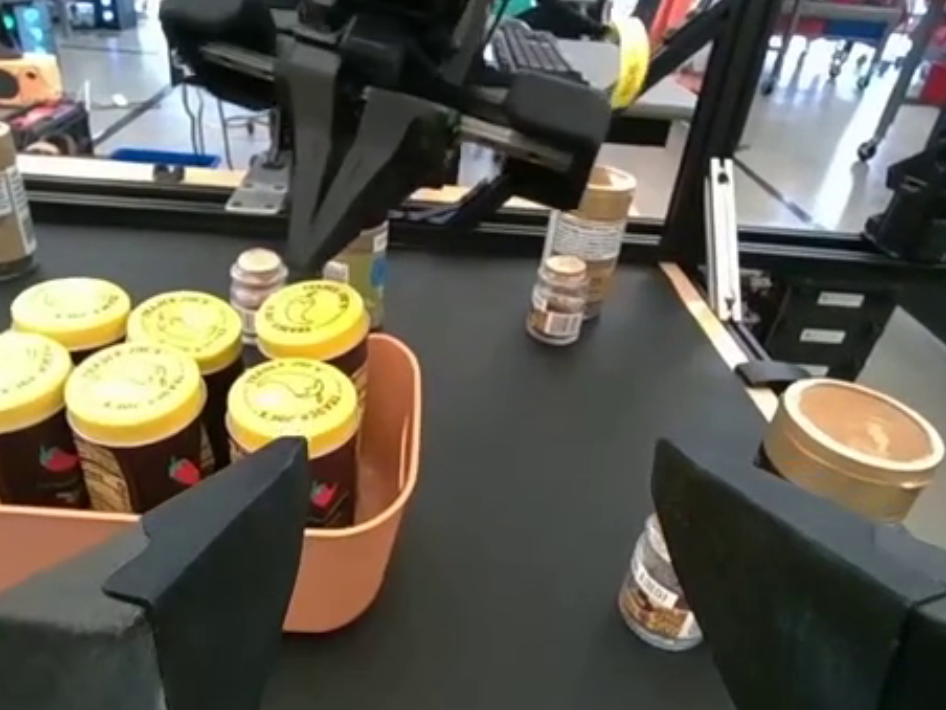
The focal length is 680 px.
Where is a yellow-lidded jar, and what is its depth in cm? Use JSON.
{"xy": [132, 386], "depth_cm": 25.0}
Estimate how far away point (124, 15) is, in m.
4.924
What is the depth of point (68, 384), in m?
0.249
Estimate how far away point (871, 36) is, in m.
4.642
